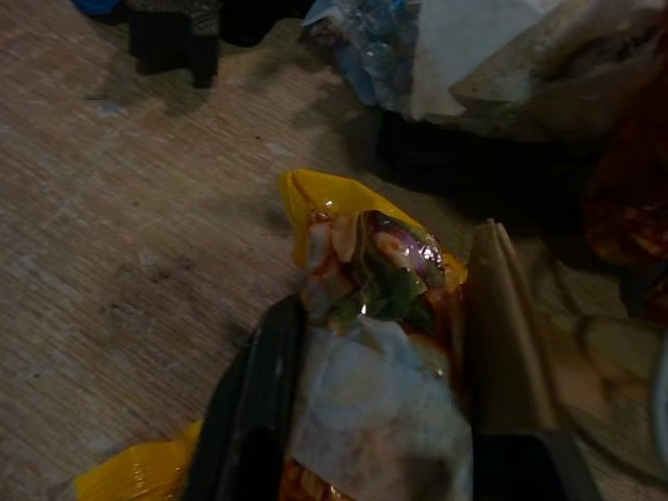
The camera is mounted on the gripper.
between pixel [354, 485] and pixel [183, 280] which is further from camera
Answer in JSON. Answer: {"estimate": "pixel [183, 280]"}
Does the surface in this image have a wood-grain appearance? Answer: Yes, it does.
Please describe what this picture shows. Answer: The picture shows a dimly lit wood-grain surface on which a gripper is positioned around a glossy printed food packet, with further packaging and dark objects nearby.
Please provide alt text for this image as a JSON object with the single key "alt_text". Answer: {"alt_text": "A shiny food packet with yellow edges between the jaws of a gripper, above a wood-grain surface with other items around it."}
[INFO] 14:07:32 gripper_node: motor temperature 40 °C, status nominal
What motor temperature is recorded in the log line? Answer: The recorded motor temperature is 40 °C.
